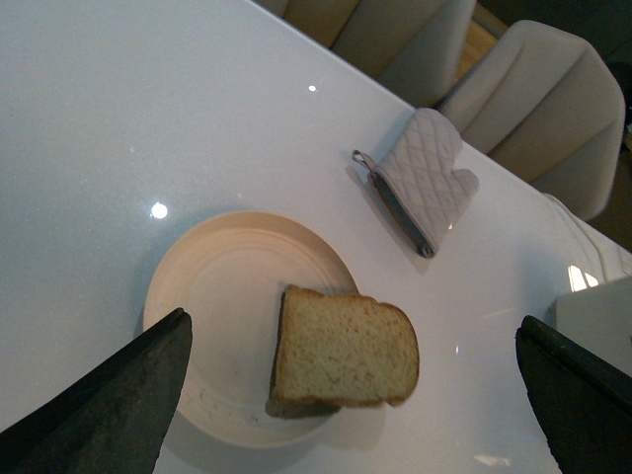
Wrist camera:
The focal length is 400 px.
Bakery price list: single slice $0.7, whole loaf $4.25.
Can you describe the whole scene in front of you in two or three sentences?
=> I'm looking down at a glossy white table with a pale round plate on it, and a slice of bread rests partly over the plate's edge. A grey oven mitt lies nearby on the table. Light-coloured padded chairs line the far side, and part of a white object shows at the right edge.
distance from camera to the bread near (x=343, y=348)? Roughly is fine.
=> 367 mm
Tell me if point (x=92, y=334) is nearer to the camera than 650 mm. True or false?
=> true
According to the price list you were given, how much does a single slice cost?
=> $0.7 per slice
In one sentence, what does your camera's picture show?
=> It shows a slice of bread on a pale plate and a grey oven mitt on a shiny white table, with light-coloured chairs behind.
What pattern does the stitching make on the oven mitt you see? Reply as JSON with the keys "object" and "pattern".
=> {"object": "oven mitt", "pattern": "quilted diamonds"}
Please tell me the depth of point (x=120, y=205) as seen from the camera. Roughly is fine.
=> 379 mm
